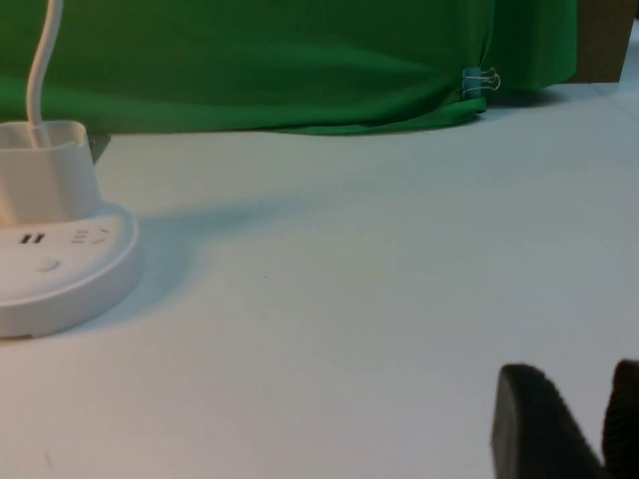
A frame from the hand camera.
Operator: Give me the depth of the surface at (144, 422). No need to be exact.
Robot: 314 mm.
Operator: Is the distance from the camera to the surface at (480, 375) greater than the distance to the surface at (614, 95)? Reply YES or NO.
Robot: NO.
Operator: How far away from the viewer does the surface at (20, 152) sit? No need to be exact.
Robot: 400 mm.
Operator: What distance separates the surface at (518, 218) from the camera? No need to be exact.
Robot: 471 mm.
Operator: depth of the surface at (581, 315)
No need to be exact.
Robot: 370 mm.
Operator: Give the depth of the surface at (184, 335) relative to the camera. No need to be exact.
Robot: 370 mm.
